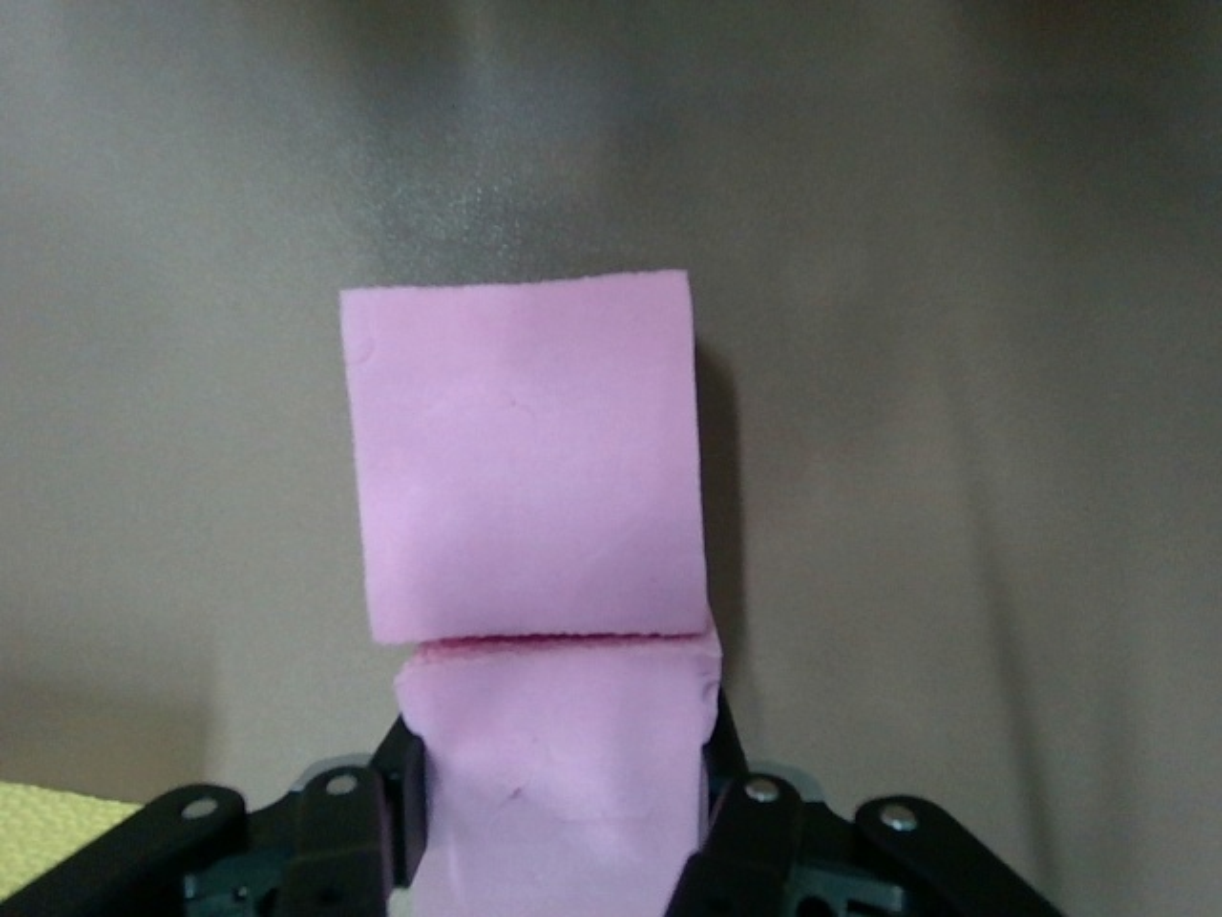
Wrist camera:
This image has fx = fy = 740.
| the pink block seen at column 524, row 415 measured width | 5.8 centimeters |
